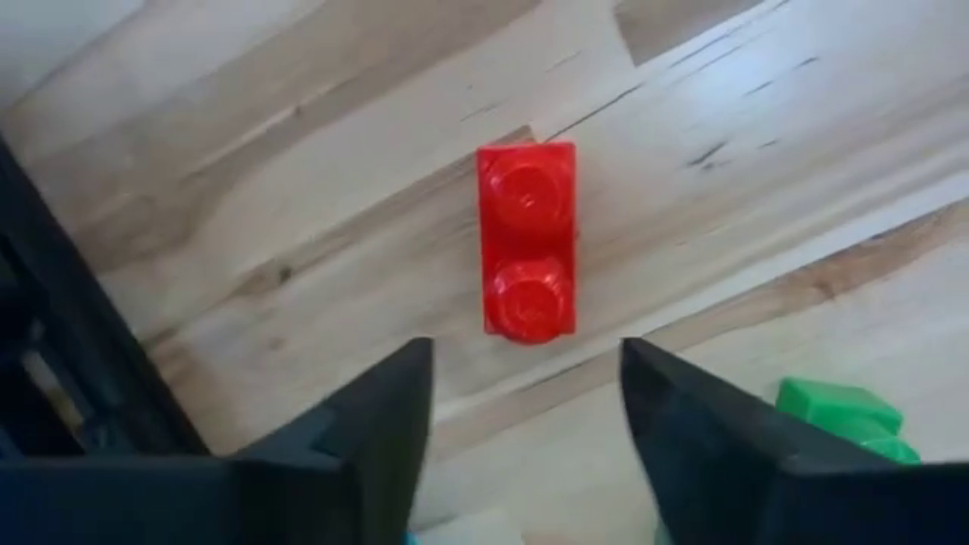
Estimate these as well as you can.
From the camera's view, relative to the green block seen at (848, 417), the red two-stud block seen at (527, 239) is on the left.
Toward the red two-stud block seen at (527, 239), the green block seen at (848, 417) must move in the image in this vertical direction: up.
